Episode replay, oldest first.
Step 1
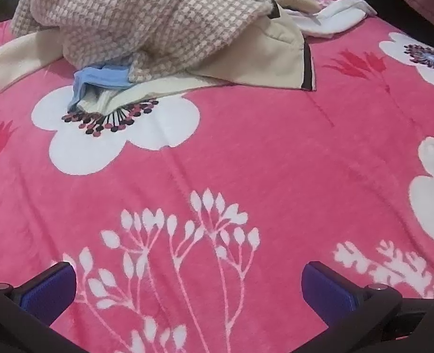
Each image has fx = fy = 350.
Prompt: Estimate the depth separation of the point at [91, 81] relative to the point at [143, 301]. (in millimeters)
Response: Roughly 165 millimeters.

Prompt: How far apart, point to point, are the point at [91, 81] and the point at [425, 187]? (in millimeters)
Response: Roughly 430 millimeters.

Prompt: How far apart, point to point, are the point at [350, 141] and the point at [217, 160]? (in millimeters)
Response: Roughly 165 millimeters.

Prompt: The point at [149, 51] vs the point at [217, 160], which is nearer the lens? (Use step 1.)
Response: The point at [217, 160].

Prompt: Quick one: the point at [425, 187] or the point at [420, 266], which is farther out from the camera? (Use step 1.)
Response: The point at [425, 187].

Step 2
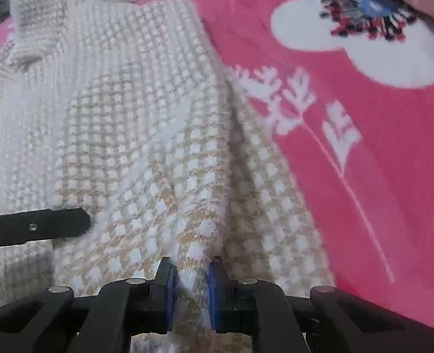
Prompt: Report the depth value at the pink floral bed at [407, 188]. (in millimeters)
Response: Roughly 210 millimeters.

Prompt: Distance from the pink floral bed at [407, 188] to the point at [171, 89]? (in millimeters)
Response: Roughly 203 millimeters.

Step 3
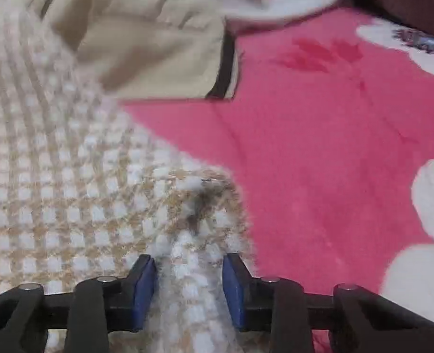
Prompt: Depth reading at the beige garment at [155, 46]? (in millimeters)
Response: Roughly 310 millimeters.

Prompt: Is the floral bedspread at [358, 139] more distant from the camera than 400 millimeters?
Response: No.

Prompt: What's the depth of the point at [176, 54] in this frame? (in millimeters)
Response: Roughly 316 millimeters.

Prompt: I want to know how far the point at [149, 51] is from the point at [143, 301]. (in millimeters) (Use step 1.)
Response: Roughly 350 millimeters.

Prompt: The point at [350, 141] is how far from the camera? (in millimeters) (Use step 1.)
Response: Roughly 401 millimeters.

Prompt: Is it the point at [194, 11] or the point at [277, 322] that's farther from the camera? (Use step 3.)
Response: The point at [194, 11].

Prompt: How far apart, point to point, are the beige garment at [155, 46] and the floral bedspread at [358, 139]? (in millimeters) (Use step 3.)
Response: Roughly 197 millimeters.

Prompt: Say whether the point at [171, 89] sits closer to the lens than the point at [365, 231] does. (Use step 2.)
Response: No.

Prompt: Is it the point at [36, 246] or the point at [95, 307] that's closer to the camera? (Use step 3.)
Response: The point at [95, 307].

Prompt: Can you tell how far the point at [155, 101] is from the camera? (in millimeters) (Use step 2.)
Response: Roughly 300 millimeters.

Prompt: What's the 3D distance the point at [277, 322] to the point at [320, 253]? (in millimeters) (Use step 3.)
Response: Roughly 104 millimeters.

